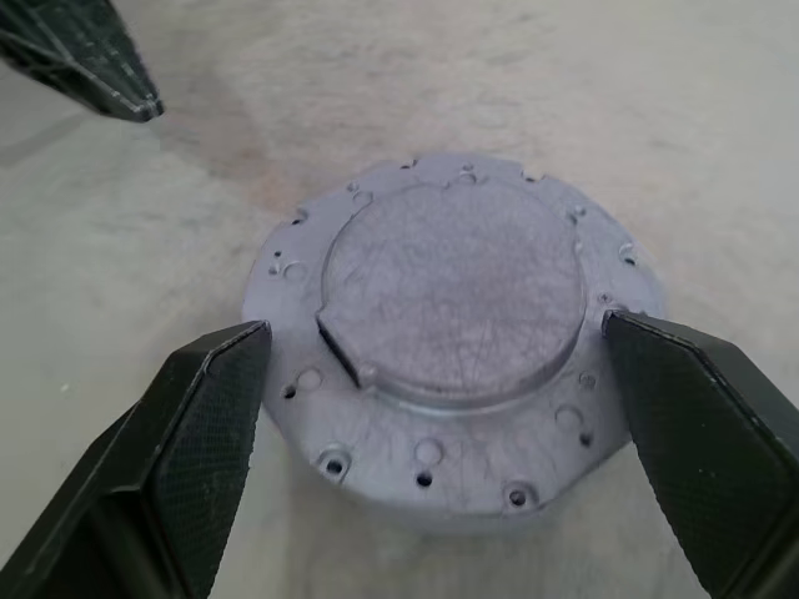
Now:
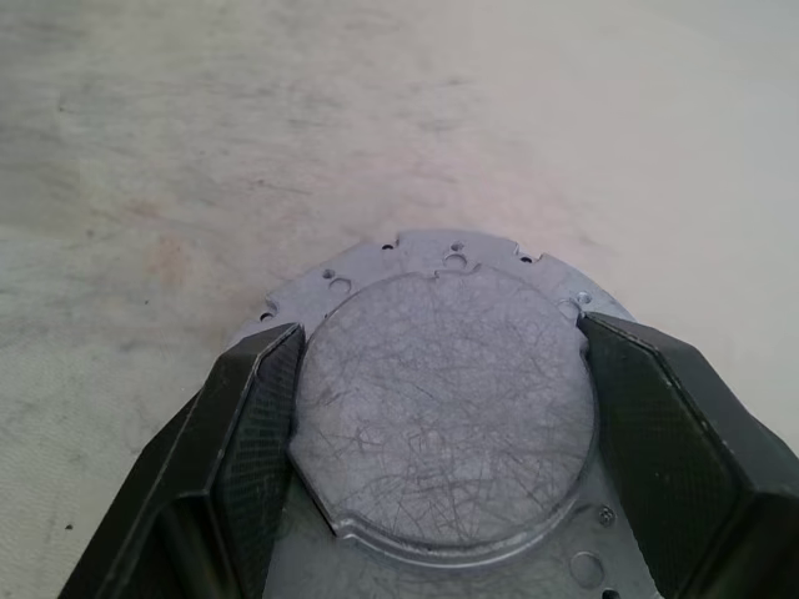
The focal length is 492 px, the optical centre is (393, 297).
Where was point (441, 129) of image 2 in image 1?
[509, 61]
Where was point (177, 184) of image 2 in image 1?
[275, 132]
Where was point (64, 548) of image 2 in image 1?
hidden
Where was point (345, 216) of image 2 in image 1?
[413, 143]
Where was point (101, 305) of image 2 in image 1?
[217, 221]
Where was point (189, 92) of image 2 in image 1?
[286, 64]
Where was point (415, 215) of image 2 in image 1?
[478, 136]
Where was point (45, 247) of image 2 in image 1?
[181, 185]
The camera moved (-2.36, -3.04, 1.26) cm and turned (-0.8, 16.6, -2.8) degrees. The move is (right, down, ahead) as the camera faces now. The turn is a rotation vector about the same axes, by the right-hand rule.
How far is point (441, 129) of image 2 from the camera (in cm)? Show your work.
Match in image 1: (509, 61)
Lens distortion: small
Without the rotation = (509, 61) rotated by (0.8, -16.6, 2.8) degrees = (376, 62)
Parallax in y = 62 − 129 = -67 px
Pixels from centre = 62 − 297 = -235 px
Depth = (focal length × move down − pixels from centre × move ahead) ÷ parallax = (492 × (-3.04) − (-235) × 1.26) ÷ (-67) = (-1495.68 − (-296.1)) ÷ (-67) = -1199.58 ÷ (-67) = 17.9 cm
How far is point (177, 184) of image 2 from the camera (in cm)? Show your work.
Match in image 1: (275, 132)
Lens distortion: small
Without the rotation = (275, 132) rotated by (0.8, -16.6, 2.8) degrees = (117, 94)
Parallax in y = 94 − 184 = -90 px
Pixels from centre = 94 − 297 = -203 px
Depth = (focal length × move down − pixels from centre × move ahead) ÷ parallax = (492 × (-3.04) − (-203) × 1.26) ÷ (-90) = (-1495.68 − (-255.78)) ÷ (-90) = -1239.9 ÷ (-90) = 13.8 cm
